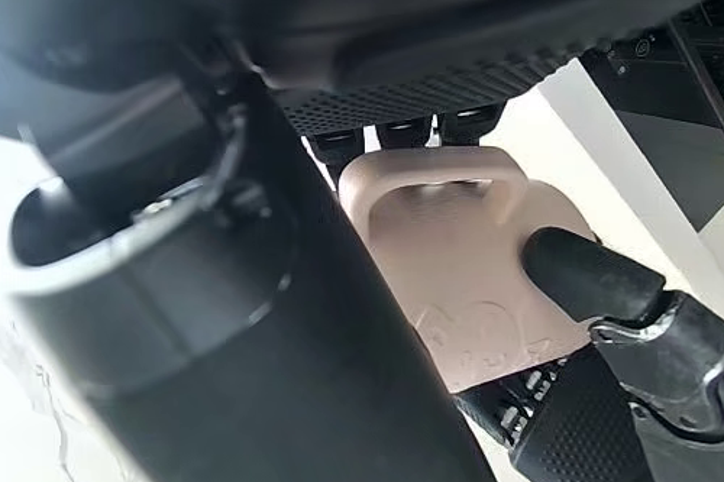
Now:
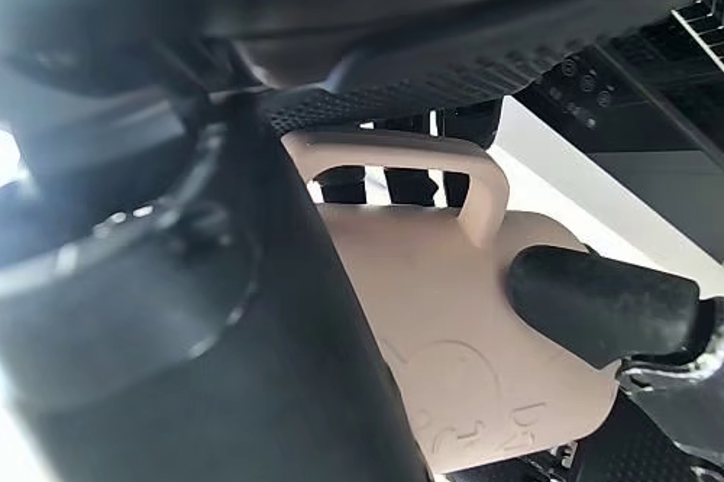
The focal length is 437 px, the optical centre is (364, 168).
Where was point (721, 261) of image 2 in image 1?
[699, 230]
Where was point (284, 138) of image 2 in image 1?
hidden
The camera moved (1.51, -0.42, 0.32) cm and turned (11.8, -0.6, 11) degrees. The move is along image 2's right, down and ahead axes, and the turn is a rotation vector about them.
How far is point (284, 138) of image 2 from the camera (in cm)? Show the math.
Same point in image 1: hidden, so can't triangulate
Depth by eye ~ 9.2 cm
